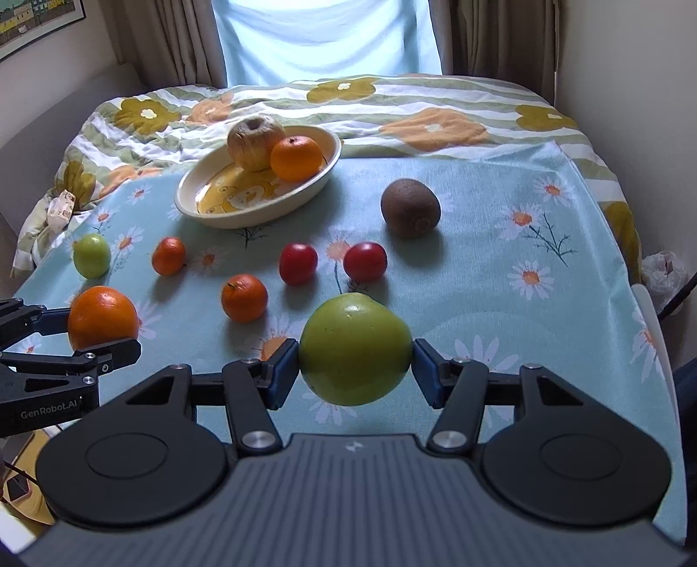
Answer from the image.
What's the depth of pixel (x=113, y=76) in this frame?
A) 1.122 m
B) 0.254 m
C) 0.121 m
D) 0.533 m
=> A) 1.122 m
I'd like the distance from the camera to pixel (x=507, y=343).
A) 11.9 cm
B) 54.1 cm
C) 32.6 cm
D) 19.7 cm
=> D) 19.7 cm
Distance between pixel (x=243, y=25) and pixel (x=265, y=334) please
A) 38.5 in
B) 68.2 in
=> B) 68.2 in
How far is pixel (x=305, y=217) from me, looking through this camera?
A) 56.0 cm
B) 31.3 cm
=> B) 31.3 cm
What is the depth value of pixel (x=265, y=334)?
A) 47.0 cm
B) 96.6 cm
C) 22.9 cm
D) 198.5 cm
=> C) 22.9 cm
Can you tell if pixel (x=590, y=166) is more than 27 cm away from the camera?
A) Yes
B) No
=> A) Yes
